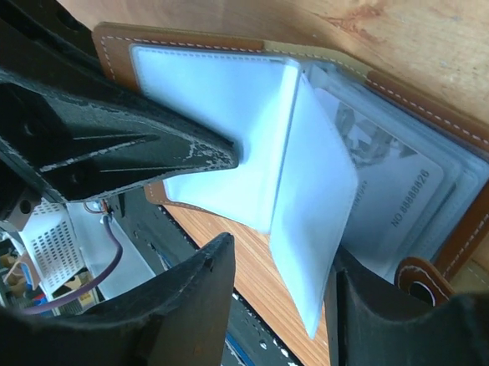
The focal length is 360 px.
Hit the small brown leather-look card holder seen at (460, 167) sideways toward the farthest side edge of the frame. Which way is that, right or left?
left
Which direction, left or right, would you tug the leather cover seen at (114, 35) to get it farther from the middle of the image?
left
